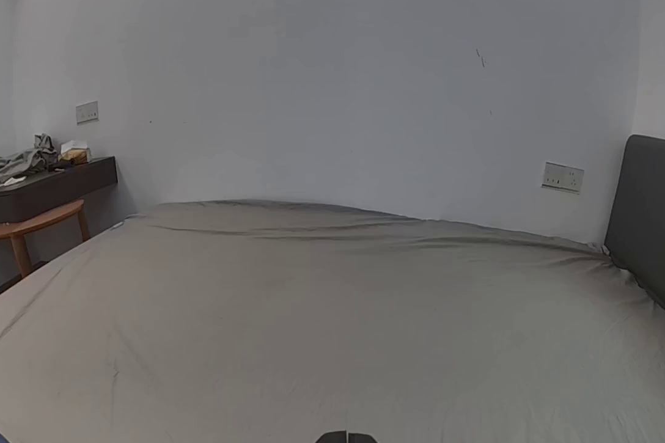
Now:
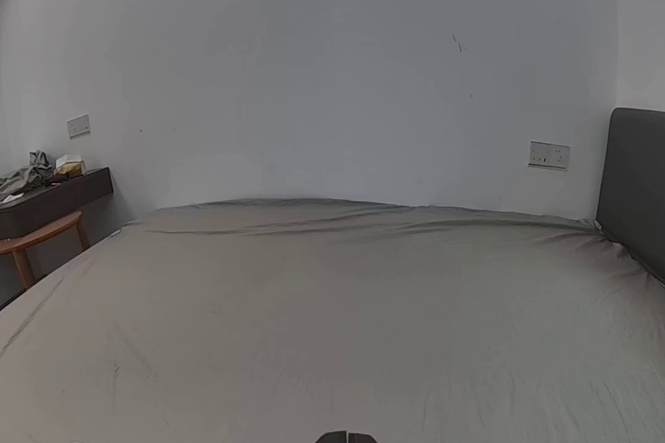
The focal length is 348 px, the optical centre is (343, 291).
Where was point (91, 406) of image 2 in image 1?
[87, 411]
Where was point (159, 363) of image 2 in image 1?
[161, 369]
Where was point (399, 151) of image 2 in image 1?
[413, 163]
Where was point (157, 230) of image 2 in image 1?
[161, 225]
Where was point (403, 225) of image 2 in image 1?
[414, 238]
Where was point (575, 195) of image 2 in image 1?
[585, 219]
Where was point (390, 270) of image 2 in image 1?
[403, 285]
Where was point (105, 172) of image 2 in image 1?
[110, 161]
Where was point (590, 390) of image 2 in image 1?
[601, 419]
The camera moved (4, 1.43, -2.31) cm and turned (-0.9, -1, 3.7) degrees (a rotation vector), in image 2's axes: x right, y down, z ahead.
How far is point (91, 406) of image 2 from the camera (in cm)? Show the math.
Match in image 1: (87, 411)
Lens distortion: too large to triangulate
Depth by eye ≈ 45.7 cm
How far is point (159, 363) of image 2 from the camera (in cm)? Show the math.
Match in image 1: (161, 369)
Lens distortion: too large to triangulate
Depth by eye ≈ 56.1 cm
